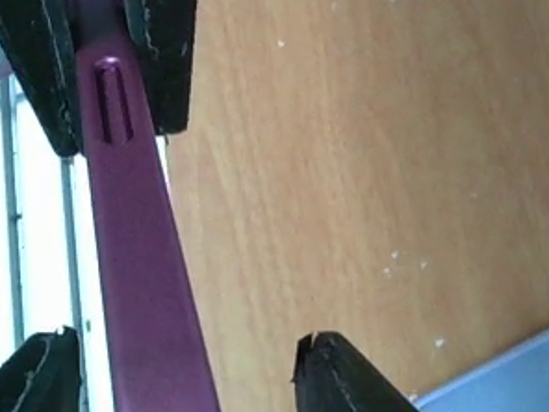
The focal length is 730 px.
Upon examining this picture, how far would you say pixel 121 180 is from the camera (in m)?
0.075

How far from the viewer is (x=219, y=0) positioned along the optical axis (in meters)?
0.372

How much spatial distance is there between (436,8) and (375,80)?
0.049 metres

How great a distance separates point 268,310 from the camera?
13.81 inches

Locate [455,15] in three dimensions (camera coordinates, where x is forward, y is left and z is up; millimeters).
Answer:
(367, -90, 95)

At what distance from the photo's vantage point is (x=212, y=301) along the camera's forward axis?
0.352 m

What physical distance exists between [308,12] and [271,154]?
0.252ft

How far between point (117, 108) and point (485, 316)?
29.3cm

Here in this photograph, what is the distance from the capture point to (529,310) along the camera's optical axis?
1.142 feet

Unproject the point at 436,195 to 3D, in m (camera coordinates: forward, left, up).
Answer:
(0.356, -0.075, 0.006)

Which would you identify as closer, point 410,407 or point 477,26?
point 410,407

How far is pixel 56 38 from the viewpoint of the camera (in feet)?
0.288

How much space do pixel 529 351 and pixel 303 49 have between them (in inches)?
6.76

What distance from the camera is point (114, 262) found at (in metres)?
0.069

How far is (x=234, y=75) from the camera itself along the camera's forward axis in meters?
0.366

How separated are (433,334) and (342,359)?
0.273m

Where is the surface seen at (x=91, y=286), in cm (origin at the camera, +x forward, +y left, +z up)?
(35.5, 8.9, -3.9)

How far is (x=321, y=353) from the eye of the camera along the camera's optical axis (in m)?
0.088

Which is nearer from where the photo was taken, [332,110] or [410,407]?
[410,407]
